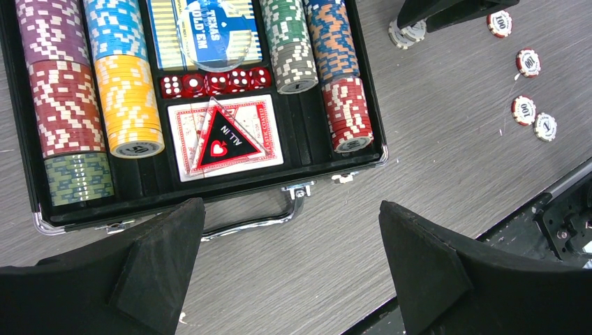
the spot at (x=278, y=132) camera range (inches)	11
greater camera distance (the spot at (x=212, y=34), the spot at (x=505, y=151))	spot at (x=505, y=151)
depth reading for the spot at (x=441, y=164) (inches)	14
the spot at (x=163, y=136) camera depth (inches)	10
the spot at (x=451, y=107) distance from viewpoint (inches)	14
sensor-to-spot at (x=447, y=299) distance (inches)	3
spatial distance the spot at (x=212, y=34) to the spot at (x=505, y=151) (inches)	15
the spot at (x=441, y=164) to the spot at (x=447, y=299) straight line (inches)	12
